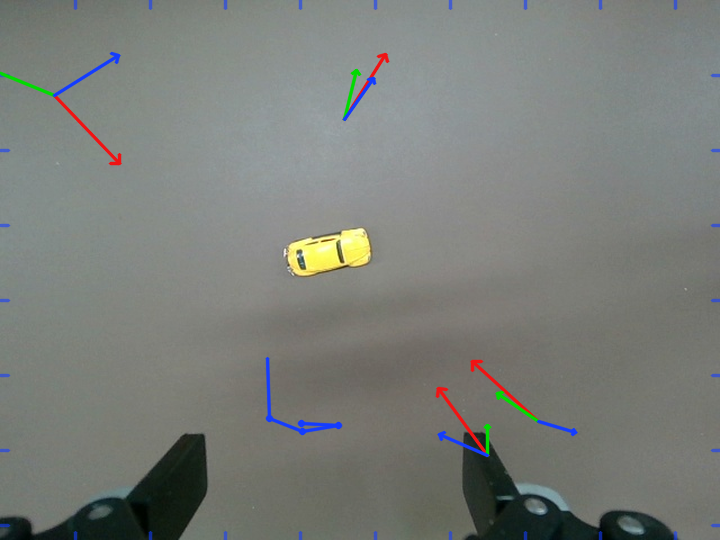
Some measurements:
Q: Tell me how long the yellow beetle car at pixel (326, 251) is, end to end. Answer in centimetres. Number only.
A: 11.0
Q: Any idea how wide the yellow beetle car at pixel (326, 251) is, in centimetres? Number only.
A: 4.6
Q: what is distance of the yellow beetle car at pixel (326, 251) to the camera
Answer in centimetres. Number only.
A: 54.5
